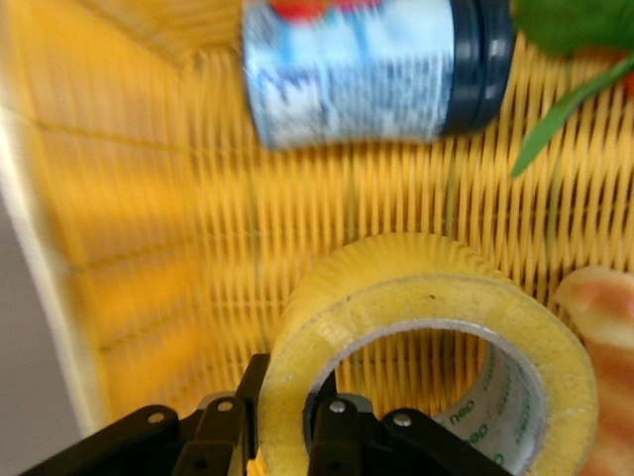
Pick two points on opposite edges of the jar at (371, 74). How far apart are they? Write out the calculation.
Real span ≈ 7.9 cm
Edges: (243, 74), (508, 74)
Span in pixels = 508 − 243 = 265 px
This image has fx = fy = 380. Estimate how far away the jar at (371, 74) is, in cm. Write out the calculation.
Distance = focal length × real span / span in pixels = 380 × 7.9 / 265 = 11.3 cm
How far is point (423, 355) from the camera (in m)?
0.184
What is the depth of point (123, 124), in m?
0.141
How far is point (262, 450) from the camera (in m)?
0.128
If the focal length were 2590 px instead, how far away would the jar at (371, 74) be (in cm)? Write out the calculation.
Distance = focal length × real span / span in pixels = 2590 × 7.9 / 265 = 77.2 cm
